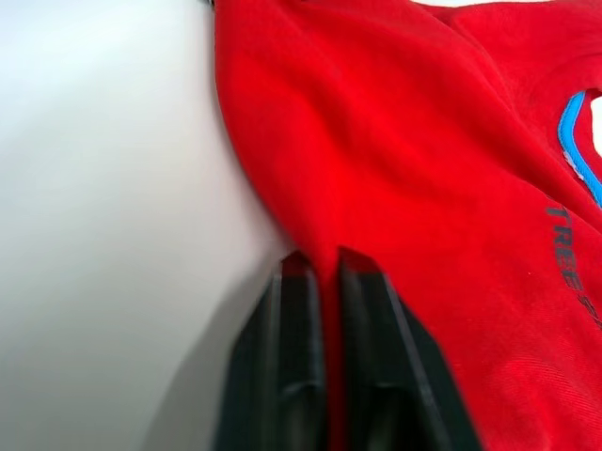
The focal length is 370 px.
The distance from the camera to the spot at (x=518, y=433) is 0.09 m.
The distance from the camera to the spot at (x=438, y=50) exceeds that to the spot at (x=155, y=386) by 0.06 m.
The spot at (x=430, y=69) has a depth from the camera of 0.14 m.
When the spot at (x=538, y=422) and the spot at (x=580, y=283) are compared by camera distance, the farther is the spot at (x=580, y=283).
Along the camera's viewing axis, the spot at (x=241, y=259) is 0.10 m out.
